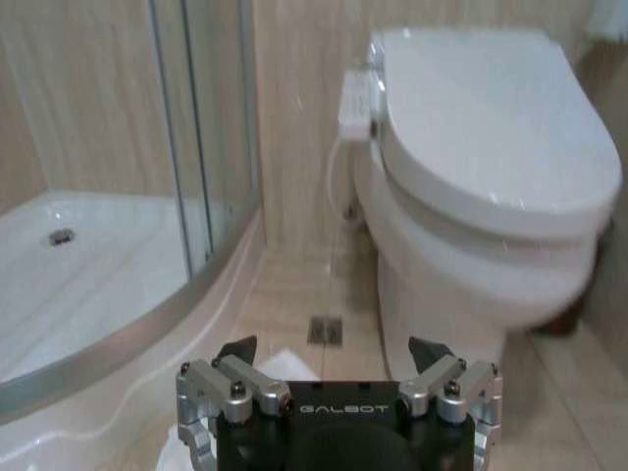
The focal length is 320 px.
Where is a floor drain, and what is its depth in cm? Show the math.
Position in the image: (325, 331)
Endpoints: (308, 331), (342, 331)
Apparent size = 342 - 308 = 34 px
Real size ≈ 9.8 cm
Distance from the camera = focal length · real size / apparent size = 320 · 9.8 / 34 = 92.2 cm
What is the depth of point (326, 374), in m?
0.801
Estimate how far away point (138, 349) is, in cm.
63.2
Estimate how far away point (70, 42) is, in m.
0.982
